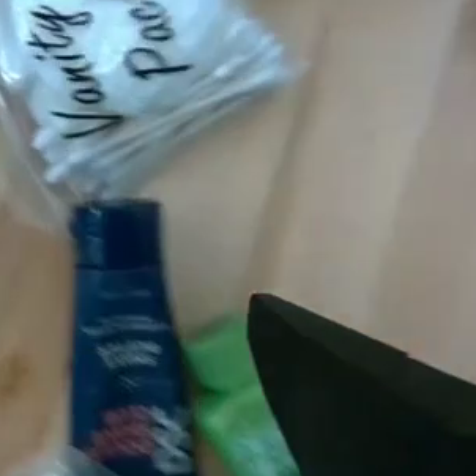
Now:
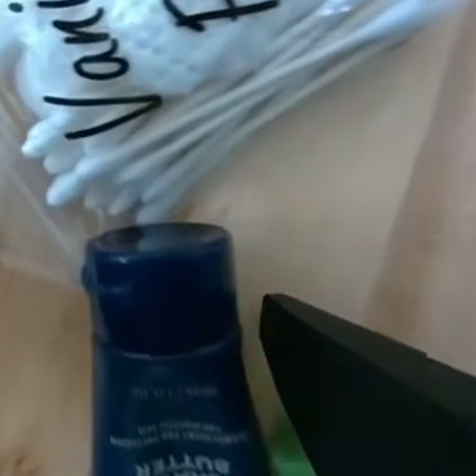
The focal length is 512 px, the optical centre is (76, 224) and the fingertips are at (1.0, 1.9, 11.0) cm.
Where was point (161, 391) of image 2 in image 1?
[116, 293]
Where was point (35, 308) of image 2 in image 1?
[32, 250]
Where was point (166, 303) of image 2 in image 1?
[122, 237]
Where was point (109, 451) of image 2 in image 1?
[81, 338]
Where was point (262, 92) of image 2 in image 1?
[183, 118]
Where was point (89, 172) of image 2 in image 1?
[75, 160]
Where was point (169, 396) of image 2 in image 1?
[121, 296]
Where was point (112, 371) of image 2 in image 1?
[85, 282]
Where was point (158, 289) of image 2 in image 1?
[119, 229]
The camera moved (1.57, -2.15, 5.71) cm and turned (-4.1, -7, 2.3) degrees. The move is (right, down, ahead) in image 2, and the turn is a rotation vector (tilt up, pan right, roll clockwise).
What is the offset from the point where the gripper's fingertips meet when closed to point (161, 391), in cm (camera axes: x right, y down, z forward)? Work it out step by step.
Match in image 1: (116, 293)
Lens distortion: small
Without the rotation = (116, 293) rotated by (4.1, 7, -2.3) degrees = (181, 254)
Shift in y = 254 − 391 = -137 px
Pixels from centre = 254 − 224 = 30 px
Depth = (focal length × move down − pixels from centre × move ahead) ÷ shift = (512 × (-2.15) − 30 × 5.71) ÷ (-137) = (-1100.8 − 171.3) ÷ (-137) = -1272.1 ÷ (-137) = 9.3 cm
Right of the camera = (x − centre x) × depth ÷ focal length = (161 − 76) × 9.3 ÷ 512 = 1.5 cm
Down from the camera = (y − centre y) × depth ÷ focal length = (391 − 224) × 9.3 ÷ 512 = 3.0 cm
From the fingertips = (right, down, depth) − fingertips = (1.5, 3.0, 9.3) − (1.0, 1.9, 11.0) = (0.5, 1.1, -1.7) cm
Between the fingers? yes
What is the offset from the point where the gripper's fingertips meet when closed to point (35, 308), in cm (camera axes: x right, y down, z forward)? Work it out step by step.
Match in image 1: (32, 250)
Lens distortion: small
Without the rotation = (32, 250) rotated by (4.1, 7, -2.3) degrees = (95, 214)
Shift in y = 214 − 308 = -94 px
Pixels from centre = 214 − 224 = -10 px
Depth = (focal length × move down − pixels from centre × move ahead) ÷ shift = (512 × (-2.15) − (-10) × 5.71) ÷ (-94) = (-1100.8 − (-57.1)) ÷ (-94) = -1043.7 ÷ (-94) = 11.1 cm
Right of the camera = (x − centre x) × depth ÷ focal length = (35 − 76) × 11.1 ÷ 512 = -0.9 cm
Down from the camera = (y − centre y) × depth ÷ focal length = (308 − 224) × 11.1 ÷ 512 = 1.8 cm
From the fingertips = (right, down, depth) − fingertips = (-0.9, 1.8, 11.1) − (1.0, 1.9, 11.0) = (-1.9, -0.1, 0.1) cm
Between the fingers? yes
